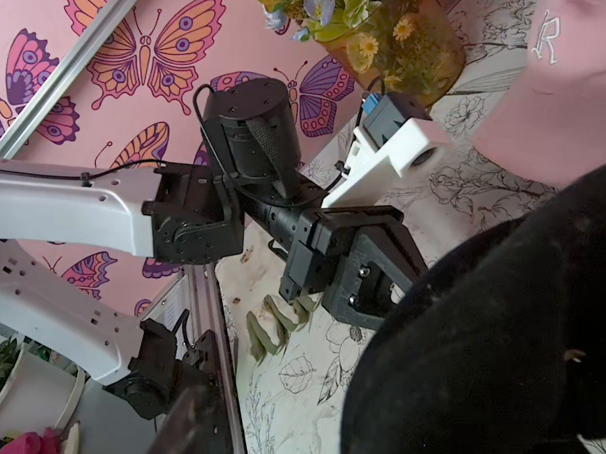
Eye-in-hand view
shift to point the fingers at the black fabric at pixel (415, 412) (mm; use signs: + is right and down) = (22, -22)
